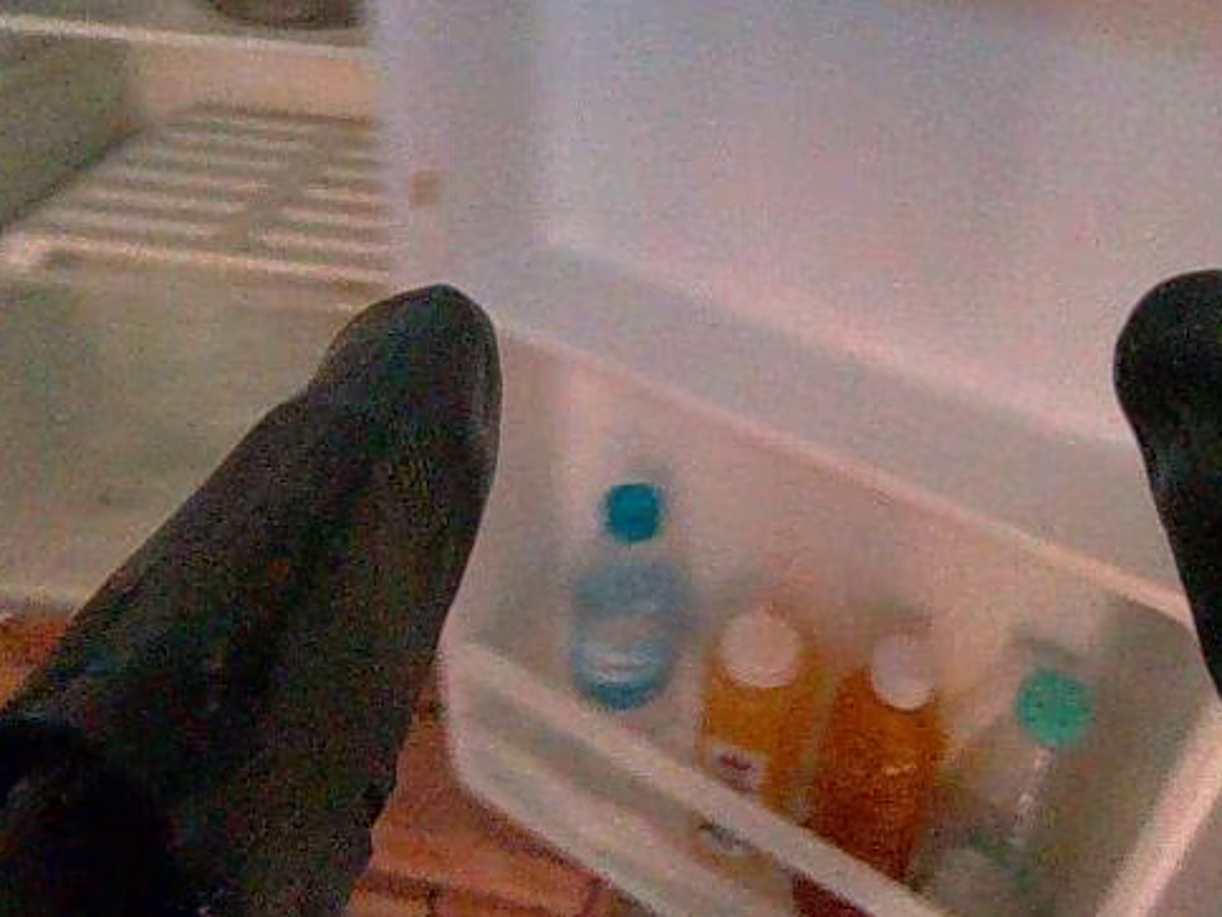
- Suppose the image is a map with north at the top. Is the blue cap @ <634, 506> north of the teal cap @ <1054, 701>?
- Yes
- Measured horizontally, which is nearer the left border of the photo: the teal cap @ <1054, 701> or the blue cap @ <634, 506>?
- The blue cap
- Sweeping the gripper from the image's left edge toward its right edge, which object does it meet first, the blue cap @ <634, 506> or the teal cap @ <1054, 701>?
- The blue cap
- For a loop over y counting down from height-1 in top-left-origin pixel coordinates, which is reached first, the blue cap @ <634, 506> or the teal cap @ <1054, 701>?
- The teal cap
